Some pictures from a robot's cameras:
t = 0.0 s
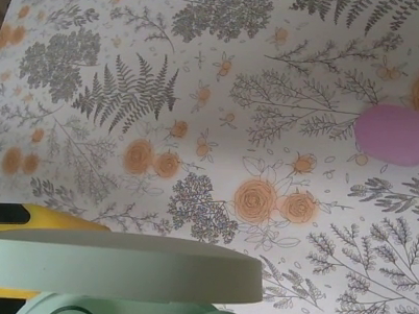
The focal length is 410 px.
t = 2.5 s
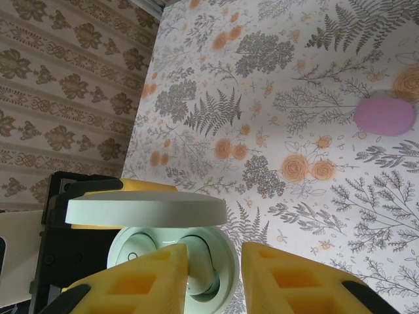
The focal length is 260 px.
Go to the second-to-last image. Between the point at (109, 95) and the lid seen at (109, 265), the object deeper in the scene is the point at (109, 95).
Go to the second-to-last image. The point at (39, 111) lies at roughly 54.9cm from the camera.
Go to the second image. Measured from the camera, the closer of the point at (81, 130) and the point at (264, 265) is the point at (264, 265).
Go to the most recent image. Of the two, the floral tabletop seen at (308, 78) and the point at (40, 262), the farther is the floral tabletop seen at (308, 78).
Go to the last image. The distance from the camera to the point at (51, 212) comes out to 14.5cm.
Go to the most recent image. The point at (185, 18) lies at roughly 65.3cm from the camera.
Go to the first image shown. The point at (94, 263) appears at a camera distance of 6.9cm.
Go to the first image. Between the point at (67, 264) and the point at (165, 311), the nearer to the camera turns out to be the point at (67, 264).
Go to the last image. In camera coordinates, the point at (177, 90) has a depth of 61.4cm.
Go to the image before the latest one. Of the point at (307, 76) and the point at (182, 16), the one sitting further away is the point at (182, 16).
